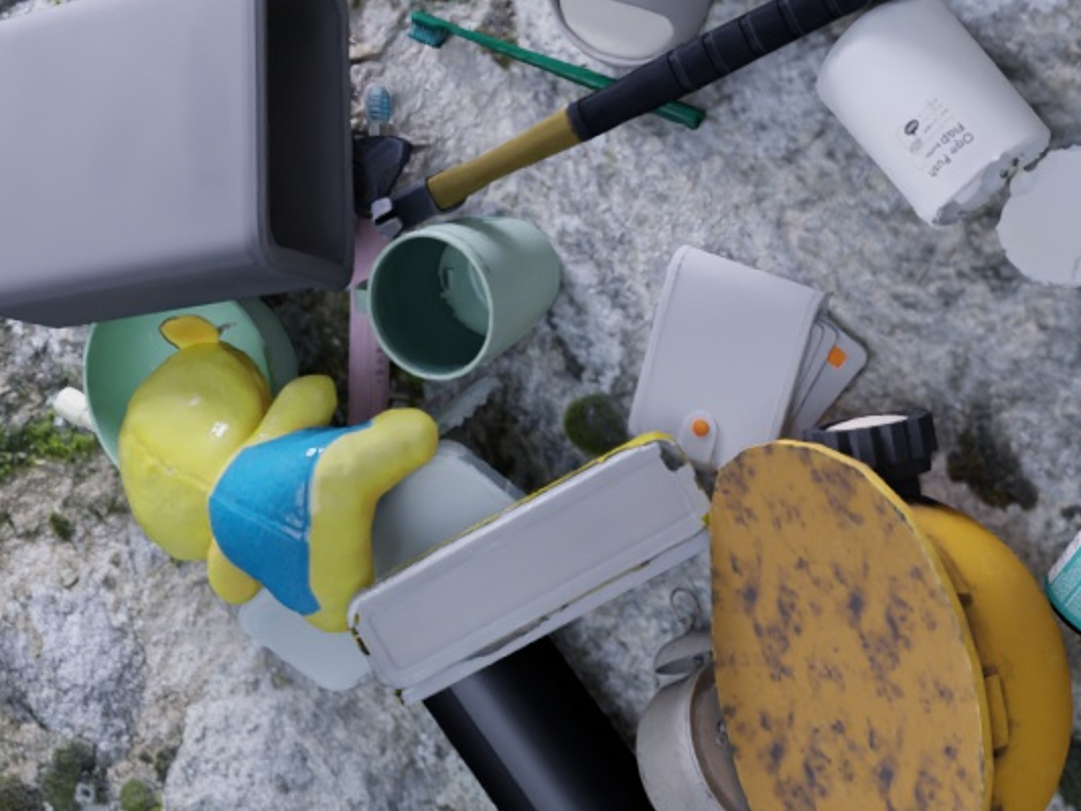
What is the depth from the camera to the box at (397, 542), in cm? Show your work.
Edge pixels: (282, 662), (509, 481)
Physical size parallel to the image plane ≈ 17.9 cm
Apparent size = sqrt((509 - 282)^2 + (662 - 481)^2) = 290 px
Focal length ≈ 1860 px
Depth = focal length * physical size / apparent size = 1860 * 17.9 / 290 = 114.8 cm
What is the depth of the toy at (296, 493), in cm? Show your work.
Edge pixels: (121, 420), (373, 527)
Physical size parallel to the image plane ≈ 15.9 cm
Apparent size = sqrt((373 - 121)^2 + (527 - 420)^2) = 274 px
Depth = focal length * physical size / apparent size = 1860 * 15.9 / 274 = 107.9 cm
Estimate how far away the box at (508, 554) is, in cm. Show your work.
Edge pixels: (366, 657), (697, 479)
Physical size parallel to the image plane ≈ 20.9 cm
Apparent size = sqrt((697 - 366)^2 + (657 - 479)^2) = 376 px
Depth = focal length * physical size / apparent size = 1860 * 20.9 / 376 = 103.4 cm
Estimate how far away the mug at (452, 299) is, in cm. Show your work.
Edge pixels: (366, 295), (558, 295)
Physical size parallel to the image plane ≈ 11.0 cm
Apparent size = 558 - 366 = 192 px
Depth = focal length * physical size / apparent size = 1860 * 11.0 / 192 = 106.6 cm
